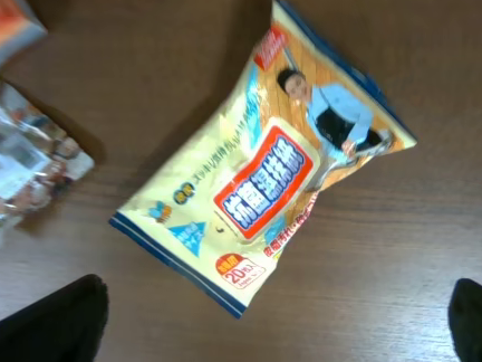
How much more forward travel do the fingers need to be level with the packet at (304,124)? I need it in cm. 16cm forward.
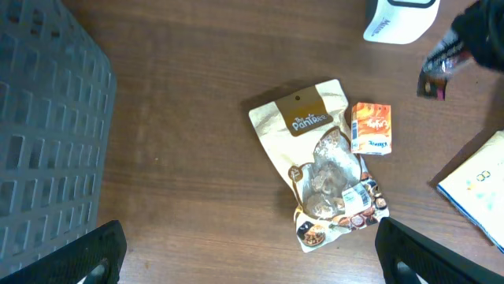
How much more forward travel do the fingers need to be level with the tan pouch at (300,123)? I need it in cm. 27cm forward.
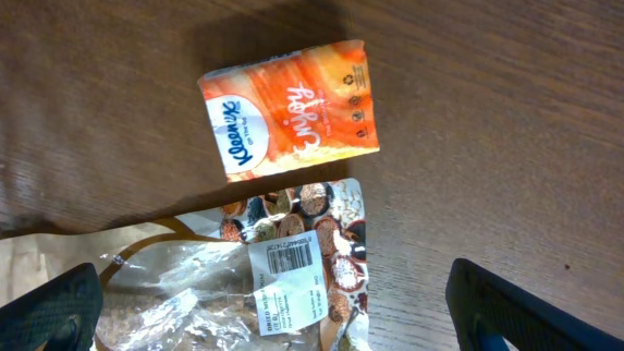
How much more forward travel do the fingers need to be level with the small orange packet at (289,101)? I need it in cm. 8cm forward.
